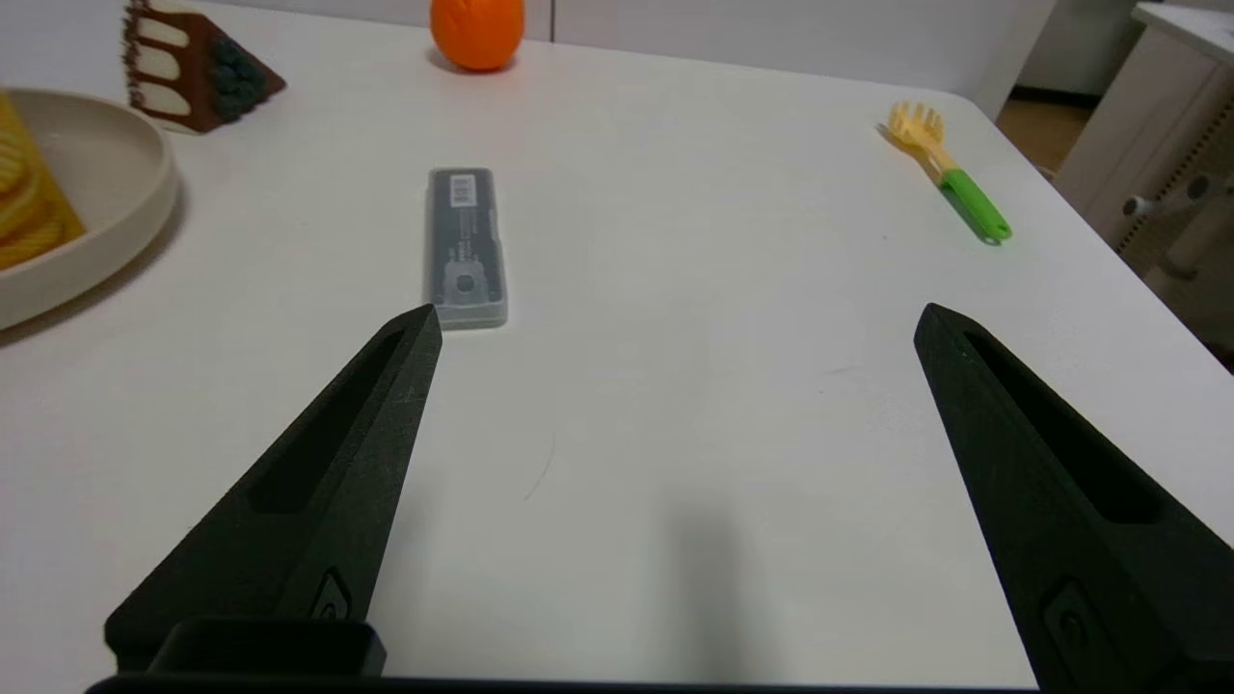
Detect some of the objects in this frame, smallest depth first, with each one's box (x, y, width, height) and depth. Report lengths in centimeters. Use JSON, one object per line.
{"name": "yellow cloth", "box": [0, 90, 84, 181], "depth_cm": 25.2}
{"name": "gray plastic case", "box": [427, 168, 80, 162], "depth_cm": 27.6}
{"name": "beige bowl", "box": [0, 89, 177, 240], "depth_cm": 32.4}
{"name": "toy cake slice", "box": [123, 0, 163, 133], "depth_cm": 36.0}
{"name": "yellow green toy fork", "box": [887, 102, 124, 140], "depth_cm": 47.5}
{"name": "white cabinet", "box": [1054, 0, 180, 365], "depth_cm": 107.9}

